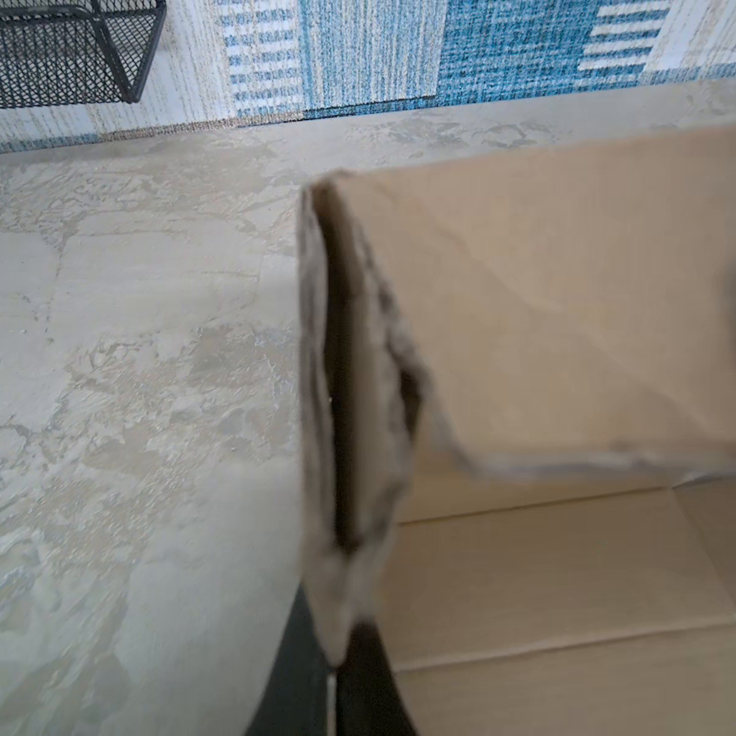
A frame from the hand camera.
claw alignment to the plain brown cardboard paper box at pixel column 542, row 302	31 millimetres right, 68 millimetres up
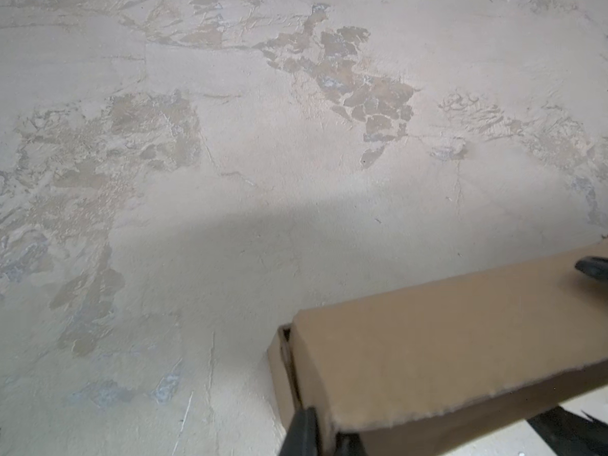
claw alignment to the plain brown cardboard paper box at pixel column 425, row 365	30 millimetres right, 12 millimetres up
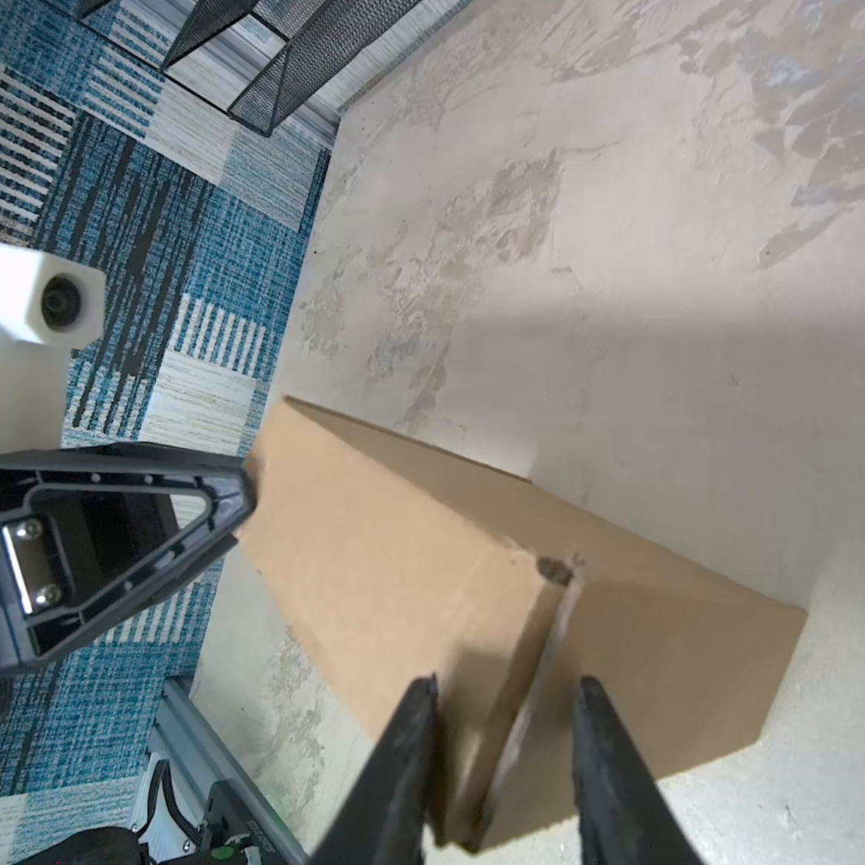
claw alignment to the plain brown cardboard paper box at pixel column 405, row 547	22 millimetres left, 11 millimetres up
